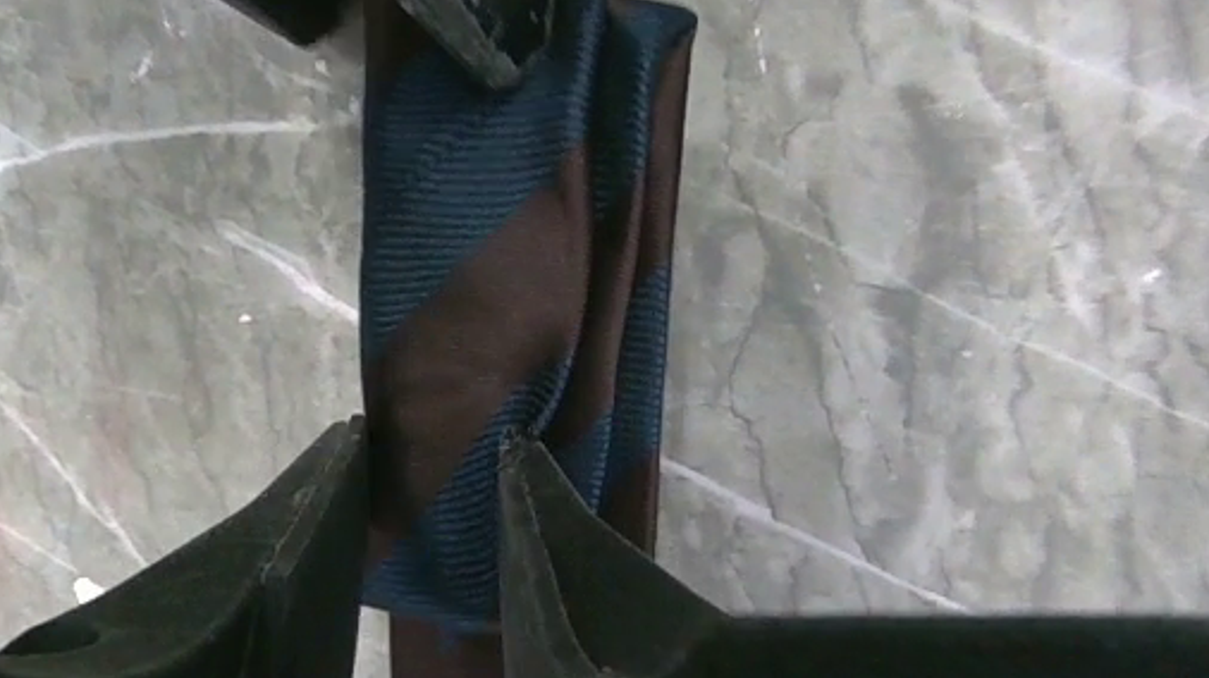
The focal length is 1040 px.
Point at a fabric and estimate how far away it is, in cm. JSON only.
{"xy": [514, 175], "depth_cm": 13.8}
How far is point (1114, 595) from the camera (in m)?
0.14
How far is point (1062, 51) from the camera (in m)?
0.13
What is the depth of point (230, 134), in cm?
17.2
